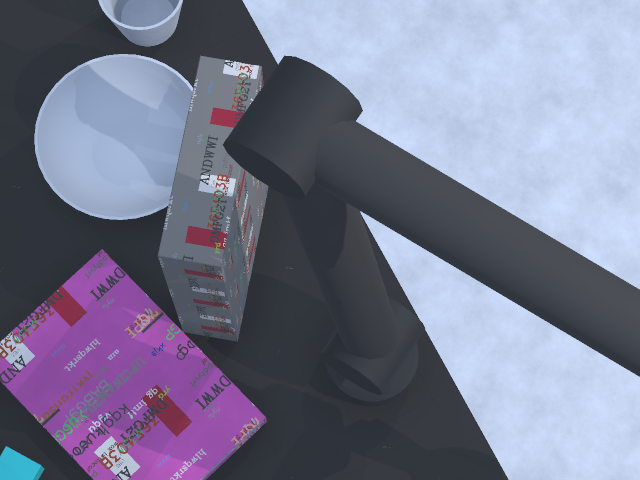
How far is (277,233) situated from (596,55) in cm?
116.5

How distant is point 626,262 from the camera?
3046mm

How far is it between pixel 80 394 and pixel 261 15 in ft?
4.063

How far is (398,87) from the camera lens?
3.122 metres

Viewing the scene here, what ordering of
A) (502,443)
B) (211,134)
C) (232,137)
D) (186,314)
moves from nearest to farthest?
(232,137) < (211,134) < (186,314) < (502,443)

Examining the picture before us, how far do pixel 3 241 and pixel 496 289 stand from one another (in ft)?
2.556

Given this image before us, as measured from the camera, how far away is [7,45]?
2.158 meters

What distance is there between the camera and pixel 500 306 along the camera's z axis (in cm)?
303.0

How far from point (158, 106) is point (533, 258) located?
76.2 cm

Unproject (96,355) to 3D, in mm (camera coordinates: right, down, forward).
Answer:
(-223, 115, 2042)

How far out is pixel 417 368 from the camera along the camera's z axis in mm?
2062

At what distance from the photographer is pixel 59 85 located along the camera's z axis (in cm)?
208.5

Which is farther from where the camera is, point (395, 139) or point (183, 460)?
point (395, 139)

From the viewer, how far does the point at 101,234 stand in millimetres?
2103

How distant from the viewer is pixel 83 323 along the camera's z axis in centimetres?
205.1

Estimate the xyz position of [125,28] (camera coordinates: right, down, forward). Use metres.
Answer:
(-0.197, -0.214, 2.079)

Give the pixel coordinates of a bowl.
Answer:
[114,135]

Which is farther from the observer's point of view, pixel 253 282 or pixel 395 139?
pixel 395 139
